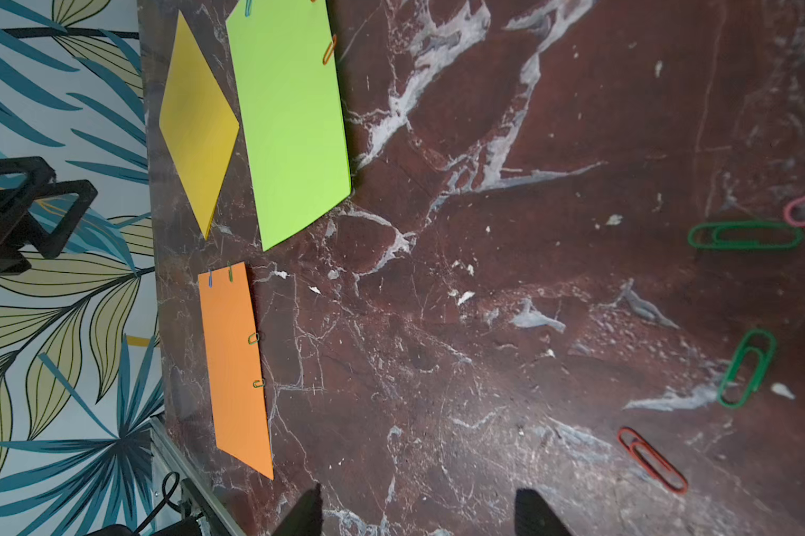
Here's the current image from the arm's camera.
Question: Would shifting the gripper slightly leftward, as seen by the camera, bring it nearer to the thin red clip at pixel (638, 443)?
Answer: no

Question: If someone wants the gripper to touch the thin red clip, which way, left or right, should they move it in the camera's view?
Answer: right

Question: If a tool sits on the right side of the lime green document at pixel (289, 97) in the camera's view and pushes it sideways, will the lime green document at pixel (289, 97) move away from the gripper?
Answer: yes

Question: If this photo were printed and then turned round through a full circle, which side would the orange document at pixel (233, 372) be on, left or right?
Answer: left

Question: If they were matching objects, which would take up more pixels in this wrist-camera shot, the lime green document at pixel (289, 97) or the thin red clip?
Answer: the thin red clip

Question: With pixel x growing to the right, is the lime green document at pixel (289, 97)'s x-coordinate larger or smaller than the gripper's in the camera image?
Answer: smaller

